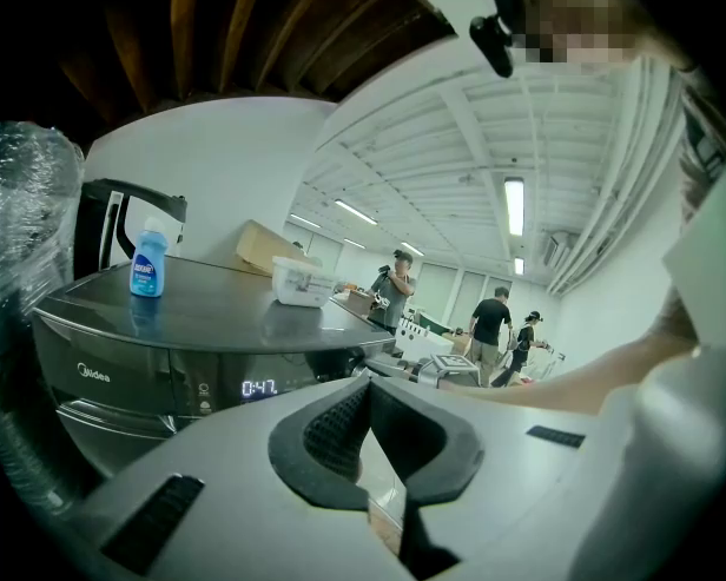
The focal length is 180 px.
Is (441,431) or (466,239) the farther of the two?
(466,239)

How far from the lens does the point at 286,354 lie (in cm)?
20.5

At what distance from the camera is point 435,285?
15.788ft

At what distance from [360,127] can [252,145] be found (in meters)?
1.282

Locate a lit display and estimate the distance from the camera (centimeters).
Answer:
(258, 388), 18.2 centimeters

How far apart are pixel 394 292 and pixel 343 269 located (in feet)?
12.702

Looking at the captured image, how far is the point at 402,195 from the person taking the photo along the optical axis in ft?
9.851

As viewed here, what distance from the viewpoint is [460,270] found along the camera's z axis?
4.496 m

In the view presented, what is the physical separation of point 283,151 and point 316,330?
1.728m

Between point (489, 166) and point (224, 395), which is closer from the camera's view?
point (224, 395)

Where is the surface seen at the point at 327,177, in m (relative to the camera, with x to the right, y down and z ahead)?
(-0.707, -2.221, 3.118)

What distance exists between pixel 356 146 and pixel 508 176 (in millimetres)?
1905

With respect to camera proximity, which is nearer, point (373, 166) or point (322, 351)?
point (322, 351)

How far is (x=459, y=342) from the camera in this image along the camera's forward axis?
12.033 feet

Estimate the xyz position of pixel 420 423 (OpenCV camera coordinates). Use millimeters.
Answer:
(23, 55, 61)

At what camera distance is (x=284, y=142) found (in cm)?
121.6

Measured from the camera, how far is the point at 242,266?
769 mm

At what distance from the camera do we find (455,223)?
3202 mm
